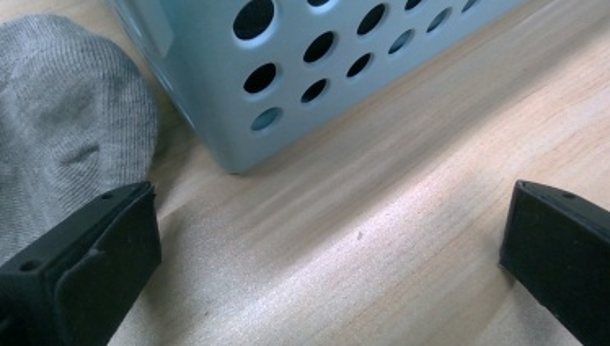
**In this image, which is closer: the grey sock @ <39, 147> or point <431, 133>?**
The grey sock @ <39, 147> is closest.

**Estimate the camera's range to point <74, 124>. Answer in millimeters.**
Maybe 93 millimetres.

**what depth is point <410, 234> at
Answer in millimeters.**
Point <410, 234> sits about 100 millimetres away.

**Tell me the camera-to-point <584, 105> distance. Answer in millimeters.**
Roughly 122 millimetres.

